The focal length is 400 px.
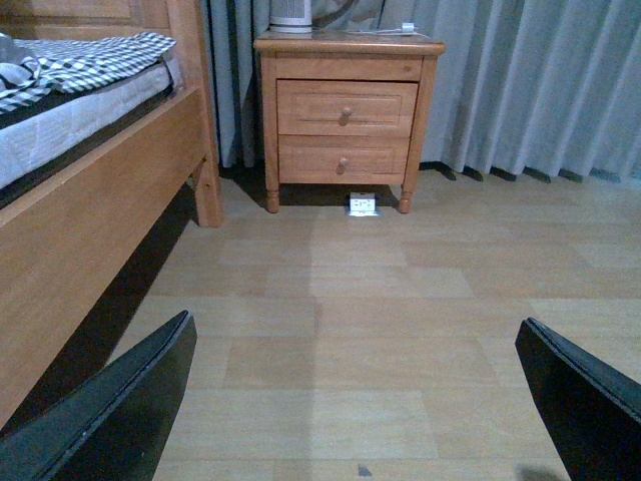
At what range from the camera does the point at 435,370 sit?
74.2 centimetres

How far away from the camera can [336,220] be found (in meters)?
1.235

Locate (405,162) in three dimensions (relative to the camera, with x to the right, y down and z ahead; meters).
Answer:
(0.253, -0.248, 1.190)

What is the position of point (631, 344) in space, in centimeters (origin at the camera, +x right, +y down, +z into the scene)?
(63.7, 20.0, 81.0)

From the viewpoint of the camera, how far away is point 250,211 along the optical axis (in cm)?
129.2

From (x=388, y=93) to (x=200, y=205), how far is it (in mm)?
618

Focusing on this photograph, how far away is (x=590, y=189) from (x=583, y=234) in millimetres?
427

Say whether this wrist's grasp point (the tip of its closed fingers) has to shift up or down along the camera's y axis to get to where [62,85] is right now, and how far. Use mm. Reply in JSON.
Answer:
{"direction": "up", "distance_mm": 234}

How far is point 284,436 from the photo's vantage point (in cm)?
61.8

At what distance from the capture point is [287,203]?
1.341m

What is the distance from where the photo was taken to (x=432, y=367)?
749 millimetres

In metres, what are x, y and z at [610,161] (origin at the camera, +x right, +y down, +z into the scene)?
(1.131, -0.329, 1.541)

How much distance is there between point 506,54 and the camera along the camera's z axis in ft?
4.364

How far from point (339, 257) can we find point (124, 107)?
1.976ft

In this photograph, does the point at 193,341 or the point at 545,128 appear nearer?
the point at 193,341

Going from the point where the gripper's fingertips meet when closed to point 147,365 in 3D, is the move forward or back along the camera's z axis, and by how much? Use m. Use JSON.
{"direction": "back", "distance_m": 0.024}

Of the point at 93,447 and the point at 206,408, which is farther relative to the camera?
the point at 206,408

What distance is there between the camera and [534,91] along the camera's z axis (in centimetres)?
139.3

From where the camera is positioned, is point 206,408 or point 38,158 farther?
point 206,408

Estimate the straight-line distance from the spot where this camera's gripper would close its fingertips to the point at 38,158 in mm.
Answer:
479

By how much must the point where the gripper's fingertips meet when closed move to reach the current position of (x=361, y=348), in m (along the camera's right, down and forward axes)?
(0.071, 0.179, 0.684)

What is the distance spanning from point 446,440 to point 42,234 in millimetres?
616

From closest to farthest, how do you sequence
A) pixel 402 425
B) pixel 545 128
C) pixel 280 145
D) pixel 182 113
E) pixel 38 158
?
1. pixel 38 158
2. pixel 402 425
3. pixel 182 113
4. pixel 280 145
5. pixel 545 128

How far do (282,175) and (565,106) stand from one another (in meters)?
1.063

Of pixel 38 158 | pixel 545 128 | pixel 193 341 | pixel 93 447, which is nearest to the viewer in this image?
pixel 93 447

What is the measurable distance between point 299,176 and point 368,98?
297mm

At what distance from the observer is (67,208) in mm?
468
